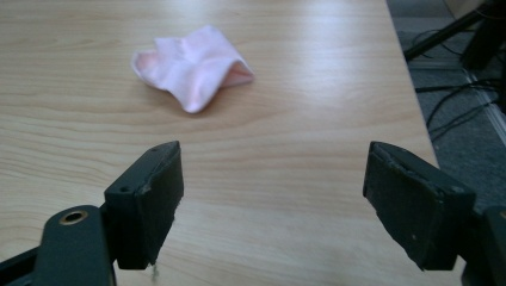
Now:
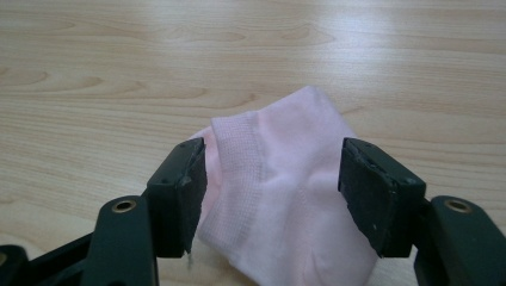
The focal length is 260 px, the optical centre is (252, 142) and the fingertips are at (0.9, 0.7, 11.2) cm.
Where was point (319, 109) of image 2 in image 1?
[211, 33]
